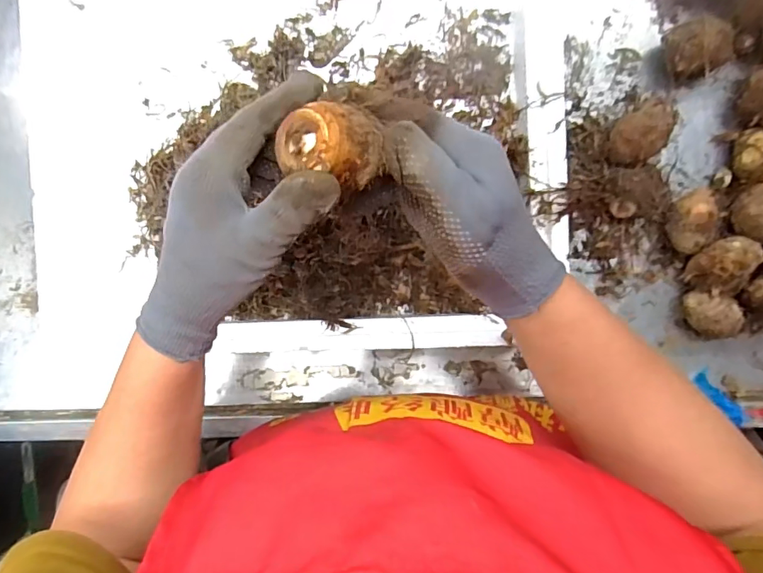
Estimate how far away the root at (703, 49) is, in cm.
41.2
